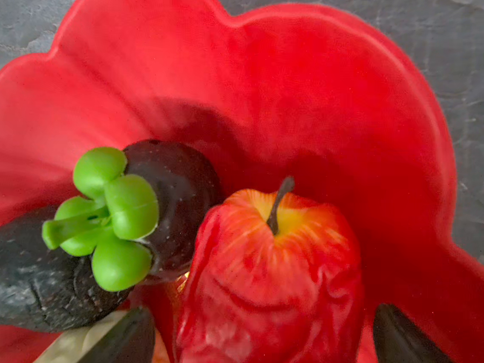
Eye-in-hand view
How far should you strafe to line up with the mangosteen at (181, 191)? Spell it out.

Thirty millimetres left

Does the TCP fall short of the fruit bowl at (261, 57) after 30 millimetres along its heading?

Yes

Would the hand remain short of the dark avocado at (9, 283) following a 56 millimetres forward move along its axis?

No

how should u move the fingers to reach the red apple at (274, 257) (side, height, depth)
Spell it out.

Five millimetres right, twenty-five millimetres up, one millimetre forward

At what distance from the camera does the mangosteen at (181, 191) appear? Spell it out.

One hundred twelve millimetres

How far left/right must the TCP travel to sit in line with the dark avocado at (9, 283)? Spell it out.

One hundred seven millimetres left

